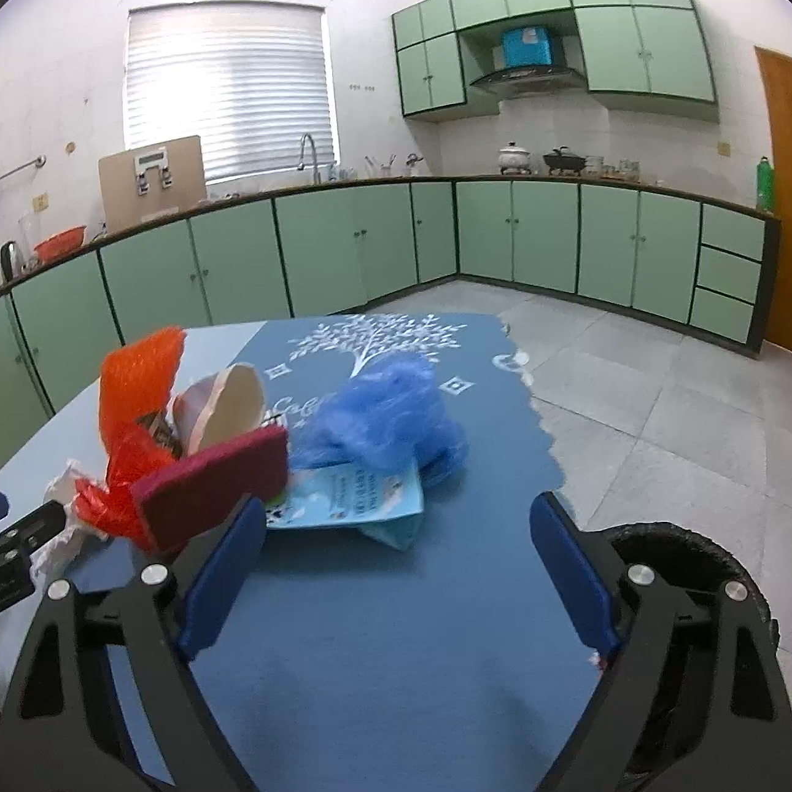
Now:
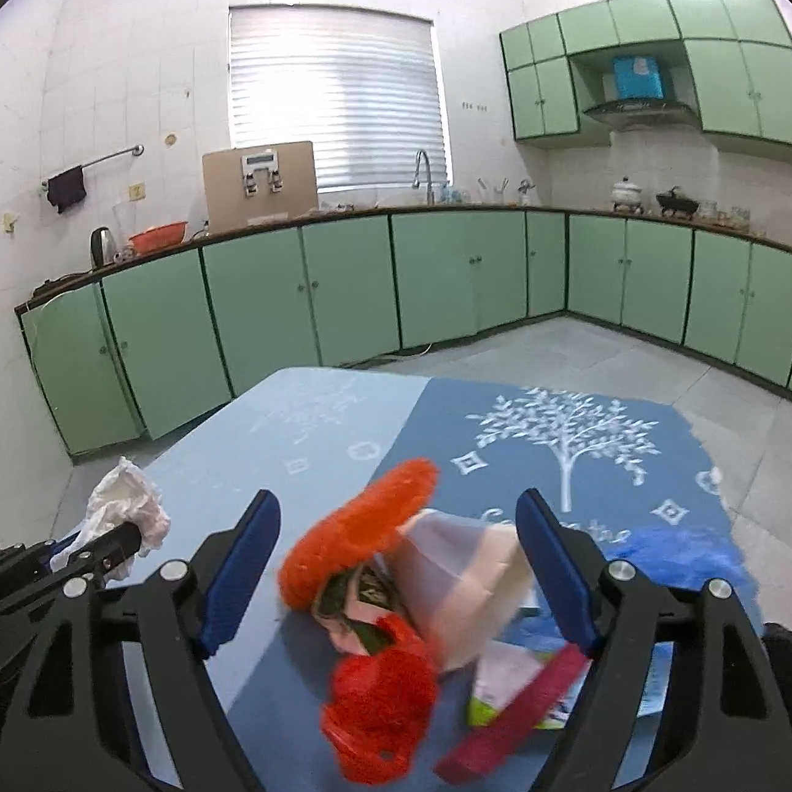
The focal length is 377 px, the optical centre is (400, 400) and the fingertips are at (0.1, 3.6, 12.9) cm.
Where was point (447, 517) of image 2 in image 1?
[207, 377]
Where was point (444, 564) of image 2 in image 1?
[197, 405]
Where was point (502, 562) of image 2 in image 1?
[221, 388]
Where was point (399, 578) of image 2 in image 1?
[179, 430]
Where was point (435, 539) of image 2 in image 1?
[195, 392]
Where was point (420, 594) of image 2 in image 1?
[185, 434]
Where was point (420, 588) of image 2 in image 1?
[185, 429]
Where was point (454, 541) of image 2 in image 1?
[203, 389]
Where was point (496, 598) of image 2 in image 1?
[221, 419]
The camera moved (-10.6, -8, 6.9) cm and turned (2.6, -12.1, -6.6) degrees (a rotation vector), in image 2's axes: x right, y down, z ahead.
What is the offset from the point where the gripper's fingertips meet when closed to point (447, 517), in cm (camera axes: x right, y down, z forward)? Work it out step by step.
In image 1: (207, 377)
Lens distortion: too large to triangulate
Estimated depth: about 19.5 cm
Right of the camera: about 2.5 cm
Down from the camera: about 6.3 cm
Offset = (right, down, depth) - fingertips = (2.5, 6.3, 19.5) - (0.1, 3.6, 12.9) = (2.4, 2.7, 6.6) cm
Would the fingertips close on that exact spot? no
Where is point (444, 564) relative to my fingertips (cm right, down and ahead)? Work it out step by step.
In image 1: (197, 405)
Lens distortion: too large to triangulate
Estimated depth: about 17.4 cm
Right of the camera: about 2.2 cm
Down from the camera: about 8.2 cm
Offset = (right, down, depth) - fingertips = (2.2, 8.2, 17.4) - (0.1, 3.6, 12.9) = (2.1, 4.6, 4.5) cm
Would the fingertips close on that exact spot? no
